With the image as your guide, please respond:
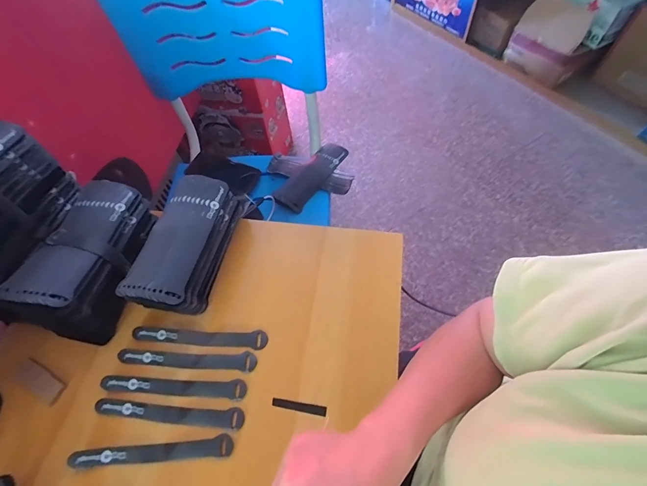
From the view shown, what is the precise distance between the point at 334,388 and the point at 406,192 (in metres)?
0.94

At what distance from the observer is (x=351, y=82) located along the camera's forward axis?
5.385ft

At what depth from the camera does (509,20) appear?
1963mm

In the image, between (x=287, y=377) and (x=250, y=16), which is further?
(x=250, y=16)

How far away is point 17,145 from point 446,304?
3.558ft

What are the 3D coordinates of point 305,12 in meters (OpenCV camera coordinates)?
(-0.032, -0.410, 0.562)

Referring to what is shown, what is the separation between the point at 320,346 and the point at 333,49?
2.11m

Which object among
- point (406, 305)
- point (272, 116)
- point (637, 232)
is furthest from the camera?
point (637, 232)

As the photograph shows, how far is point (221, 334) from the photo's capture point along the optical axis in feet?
1.52

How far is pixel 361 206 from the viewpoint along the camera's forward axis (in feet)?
3.87

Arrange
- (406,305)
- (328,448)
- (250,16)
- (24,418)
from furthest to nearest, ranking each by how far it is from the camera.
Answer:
(406,305)
(250,16)
(24,418)
(328,448)

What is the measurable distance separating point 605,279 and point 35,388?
65.9cm

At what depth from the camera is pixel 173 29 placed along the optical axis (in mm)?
621

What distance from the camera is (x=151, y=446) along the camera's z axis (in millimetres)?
395

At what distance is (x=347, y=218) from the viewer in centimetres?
114.8

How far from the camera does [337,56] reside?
80.38 inches

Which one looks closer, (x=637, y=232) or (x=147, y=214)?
(x=147, y=214)

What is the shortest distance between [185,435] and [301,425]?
0.485 feet

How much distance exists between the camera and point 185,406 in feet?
1.36

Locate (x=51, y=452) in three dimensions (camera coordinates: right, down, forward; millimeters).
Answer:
(-341, 263, 397)

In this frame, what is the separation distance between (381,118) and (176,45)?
1.01 metres

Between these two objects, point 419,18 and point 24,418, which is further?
point 419,18

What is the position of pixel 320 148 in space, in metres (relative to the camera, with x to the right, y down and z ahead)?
(-0.008, -0.223, 0.747)
